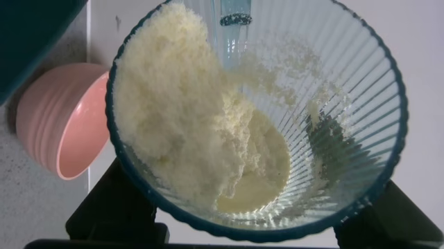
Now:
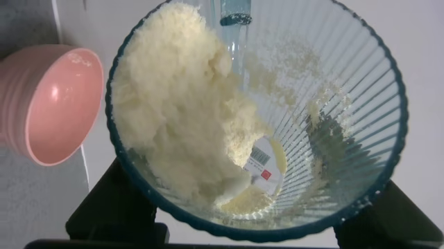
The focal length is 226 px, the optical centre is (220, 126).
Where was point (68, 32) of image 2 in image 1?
[97, 50]
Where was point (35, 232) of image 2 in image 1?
[35, 237]
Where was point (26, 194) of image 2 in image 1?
[34, 200]
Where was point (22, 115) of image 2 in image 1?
[57, 135]
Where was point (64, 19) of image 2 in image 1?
[95, 37]
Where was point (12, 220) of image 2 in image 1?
[18, 226]
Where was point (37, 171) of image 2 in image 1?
[47, 178]
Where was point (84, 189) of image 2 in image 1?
[84, 195]
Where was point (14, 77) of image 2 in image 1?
[53, 97]
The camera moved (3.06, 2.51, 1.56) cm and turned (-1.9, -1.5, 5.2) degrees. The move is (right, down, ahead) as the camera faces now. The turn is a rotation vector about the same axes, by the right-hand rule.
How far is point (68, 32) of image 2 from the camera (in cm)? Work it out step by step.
Same point in image 1: (97, 50)
Lens distortion: small
With the camera's turn undone = (97, 50) rotated by (1.9, 1.5, -5.2) degrees = (97, 54)
Parallax in x = 97 - 68 = 29 px
Pixels from centre = 97 - 220 = -123 px
Depth = (focal length × move right - pixels from centre × move ahead) / parallax = (226 × 3.06 - (-123) × 1.56) / 29 = (691.56 - (-191.88)) / 29 = 883.44 / 29 = 30.5 cm
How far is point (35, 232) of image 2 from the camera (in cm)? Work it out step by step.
Same point in image 1: (35, 237)
Lens distortion: small
With the camera's turn undone = (35, 237) rotated by (1.9, 1.5, -5.2) degrees = (58, 241)
Parallax in x = 58 - 35 = 23 px
Pixels from centre = 58 - 220 = -162 px
Depth = (focal length × move right - pixels from centre × move ahead) / parallax = (226 × 3.06 - (-162) × 1.56) / 23 = (691.56 - (-252.72)) / 23 = 944.28 / 23 = 41.1 cm
